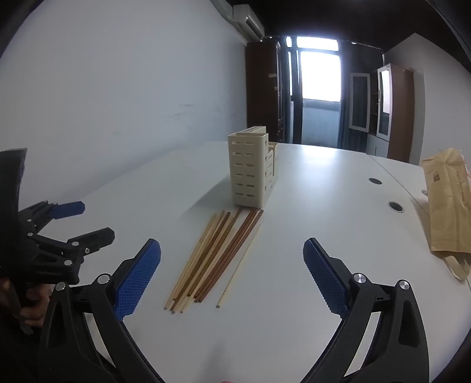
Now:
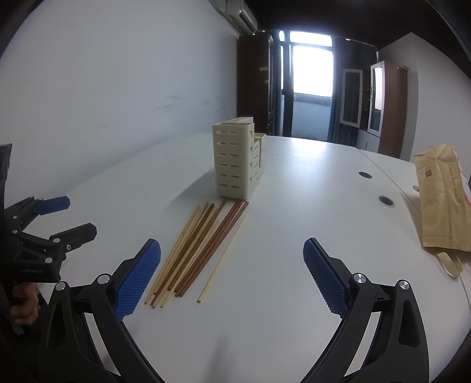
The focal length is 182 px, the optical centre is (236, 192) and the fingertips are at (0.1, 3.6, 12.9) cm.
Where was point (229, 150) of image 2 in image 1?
[244, 160]
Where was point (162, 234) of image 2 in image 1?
[179, 240]
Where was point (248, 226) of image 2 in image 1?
[264, 234]
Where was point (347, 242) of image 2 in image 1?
[358, 249]
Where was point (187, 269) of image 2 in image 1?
[206, 275]
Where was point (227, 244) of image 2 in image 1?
[244, 251]
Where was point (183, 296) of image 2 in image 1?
[203, 301]
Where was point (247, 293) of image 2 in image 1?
[265, 298]
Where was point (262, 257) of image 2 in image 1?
[279, 265]
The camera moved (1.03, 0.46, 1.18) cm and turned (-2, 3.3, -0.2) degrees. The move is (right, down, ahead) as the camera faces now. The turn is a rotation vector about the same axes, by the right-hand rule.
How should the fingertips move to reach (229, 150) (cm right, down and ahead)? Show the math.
Same point in image 1: (244, 160)
Lens distortion: small
Without the rotation = (244, 160) rotated by (2, -3.3, 0.2) degrees = (234, 153)
Disparity in x = 234 - 229 = 5 px, too small to triangulate
Depth ≈ 35.6 cm
Right of the camera ≈ -1.4 cm
Down from the camera ≈ -8.4 cm
Offset = (right, down, depth) - fingertips = (-1.4, -8.4, 35.6) - (0.1, 3.6, 12.9) = (-1.5, -12.0, 22.7) cm
If I closed now, would that point be between the fingertips? no
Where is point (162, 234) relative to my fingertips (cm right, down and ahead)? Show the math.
Same point in image 1: (179, 240)
Lens distortion: small
Without the rotation = (179, 240) rotated by (2, -3.3, 0.2) degrees = (168, 234)
Disparity in x = 168 - 162 = 6 px, too small to triangulate
Depth ≈ 29.9 cm
Right of the camera ≈ -13.1 cm
Down from the camera ≈ 7.3 cm
Offset = (right, down, depth) - fingertips = (-13.1, 7.3, 29.9) - (0.1, 3.6, 12.9) = (-13.2, 3.7, 17.0) cm
If I closed now, would that point be between the fingertips? no
